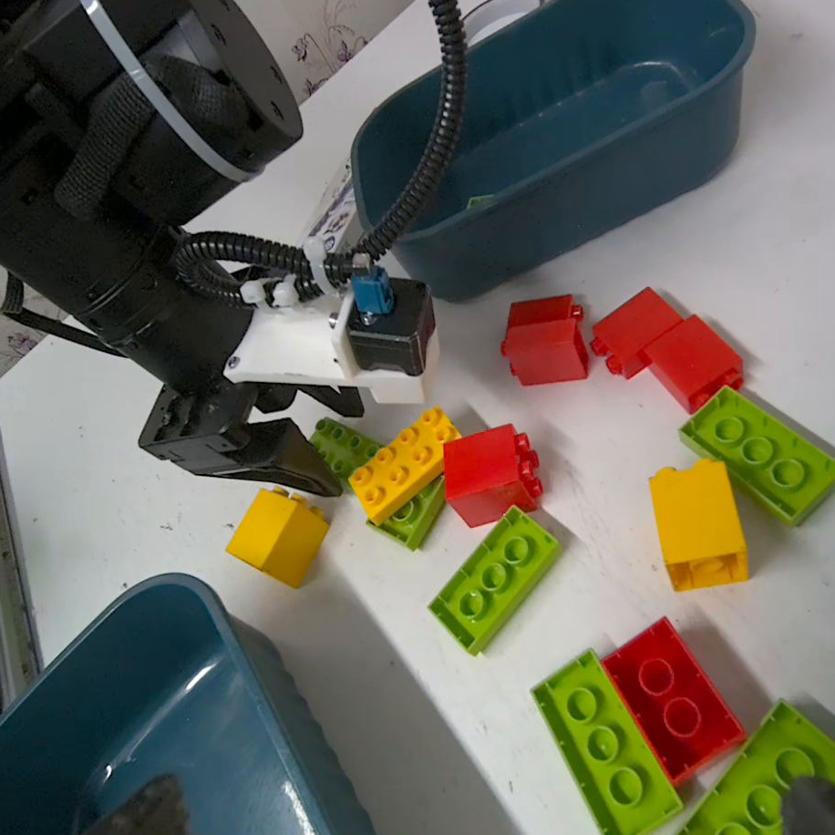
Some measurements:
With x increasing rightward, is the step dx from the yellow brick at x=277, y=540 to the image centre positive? Yes.
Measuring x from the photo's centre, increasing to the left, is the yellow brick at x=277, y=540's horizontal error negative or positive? Positive.
